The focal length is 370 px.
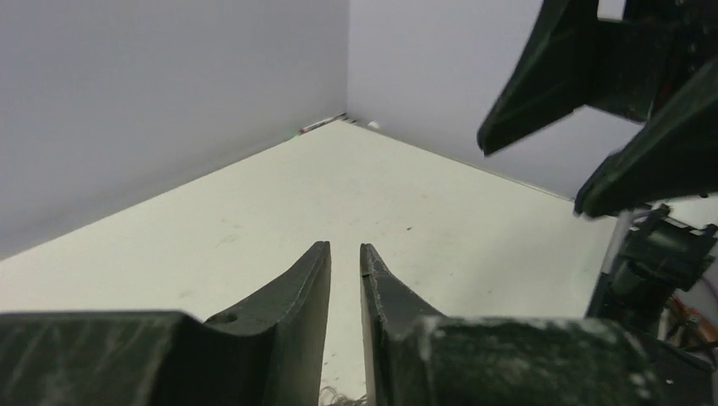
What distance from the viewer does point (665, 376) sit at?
1.386 feet

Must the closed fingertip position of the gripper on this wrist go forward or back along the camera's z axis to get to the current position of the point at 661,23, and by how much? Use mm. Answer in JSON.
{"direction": "forward", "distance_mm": 21}

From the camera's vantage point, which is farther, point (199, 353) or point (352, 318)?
point (352, 318)

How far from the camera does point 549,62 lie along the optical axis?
0.191m

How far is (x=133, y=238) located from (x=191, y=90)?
30.6 centimetres

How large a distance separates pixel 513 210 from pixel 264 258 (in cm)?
46.7

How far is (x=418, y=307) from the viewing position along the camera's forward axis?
8.4 cm

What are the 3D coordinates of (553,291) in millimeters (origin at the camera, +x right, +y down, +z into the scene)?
(287, 123, 532)

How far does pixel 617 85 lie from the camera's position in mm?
198

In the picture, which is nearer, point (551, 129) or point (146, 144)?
point (146, 144)

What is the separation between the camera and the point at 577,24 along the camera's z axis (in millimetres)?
186

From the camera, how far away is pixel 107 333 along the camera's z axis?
0.107ft

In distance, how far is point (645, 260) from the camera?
436 millimetres

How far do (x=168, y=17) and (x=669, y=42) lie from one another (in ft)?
2.291

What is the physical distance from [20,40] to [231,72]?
33.7cm

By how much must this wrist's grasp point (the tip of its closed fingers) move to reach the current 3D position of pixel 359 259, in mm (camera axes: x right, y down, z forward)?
(9, 64, 423)

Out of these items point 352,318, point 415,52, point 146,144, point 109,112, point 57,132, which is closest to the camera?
point 352,318

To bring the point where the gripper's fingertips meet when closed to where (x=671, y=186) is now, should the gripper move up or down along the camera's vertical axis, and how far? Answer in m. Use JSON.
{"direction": "up", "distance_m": 0.025}

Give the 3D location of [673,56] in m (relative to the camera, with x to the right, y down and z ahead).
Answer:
(0.149, -0.071, 0.170)

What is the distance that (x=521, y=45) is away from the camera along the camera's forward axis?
0.729m

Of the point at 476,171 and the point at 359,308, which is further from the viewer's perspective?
the point at 476,171

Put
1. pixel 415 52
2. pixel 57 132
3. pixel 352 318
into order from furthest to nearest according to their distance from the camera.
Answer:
pixel 415 52 > pixel 57 132 > pixel 352 318

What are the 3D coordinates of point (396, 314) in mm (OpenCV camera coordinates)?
(8, 23, 77)

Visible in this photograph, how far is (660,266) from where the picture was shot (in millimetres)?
425

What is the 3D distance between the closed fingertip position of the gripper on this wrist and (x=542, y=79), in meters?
0.142

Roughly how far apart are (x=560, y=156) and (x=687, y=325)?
0.392m

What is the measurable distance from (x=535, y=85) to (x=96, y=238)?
66.3 centimetres
